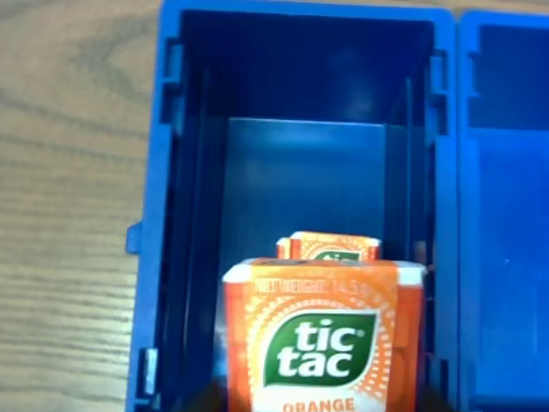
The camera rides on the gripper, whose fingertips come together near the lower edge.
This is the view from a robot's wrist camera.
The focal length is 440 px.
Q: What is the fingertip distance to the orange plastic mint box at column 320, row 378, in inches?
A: 0.4 in
